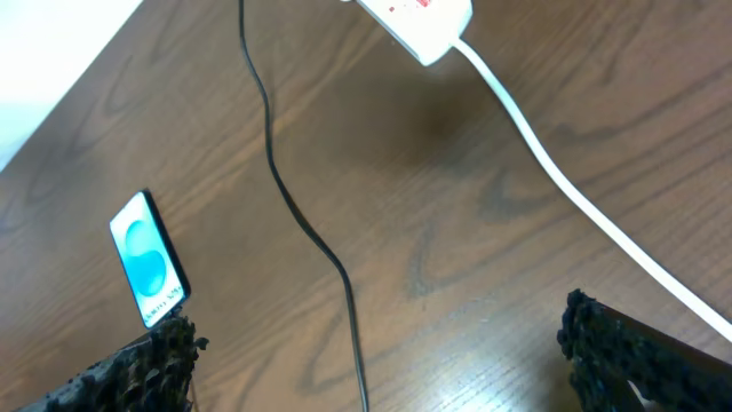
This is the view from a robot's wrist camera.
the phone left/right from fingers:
24.8 cm to the left
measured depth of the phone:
43.1 cm
